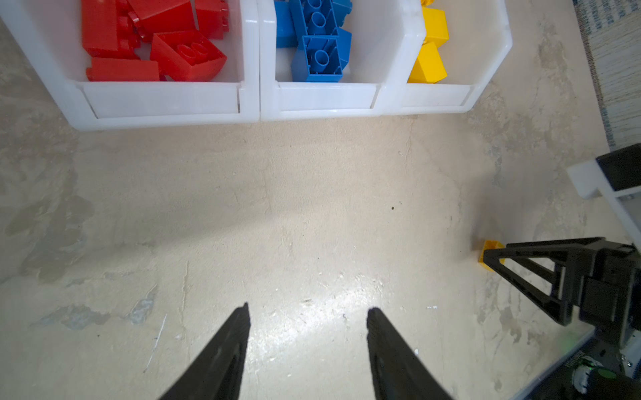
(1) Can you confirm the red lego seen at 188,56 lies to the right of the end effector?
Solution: no
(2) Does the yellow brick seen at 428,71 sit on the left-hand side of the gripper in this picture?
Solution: no
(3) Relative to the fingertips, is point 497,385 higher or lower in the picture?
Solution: lower
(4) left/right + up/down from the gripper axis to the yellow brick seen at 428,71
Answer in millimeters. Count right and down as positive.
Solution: (127, -90)
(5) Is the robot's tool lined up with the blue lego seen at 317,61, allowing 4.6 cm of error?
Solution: no
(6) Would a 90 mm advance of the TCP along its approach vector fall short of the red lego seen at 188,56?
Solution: yes
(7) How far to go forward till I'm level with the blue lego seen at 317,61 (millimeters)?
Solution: 150
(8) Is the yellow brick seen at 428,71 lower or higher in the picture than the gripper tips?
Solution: higher
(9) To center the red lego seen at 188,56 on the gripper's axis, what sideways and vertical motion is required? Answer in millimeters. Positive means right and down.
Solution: (-88, -99)
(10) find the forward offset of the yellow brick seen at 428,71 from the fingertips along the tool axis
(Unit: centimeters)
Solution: 20.1
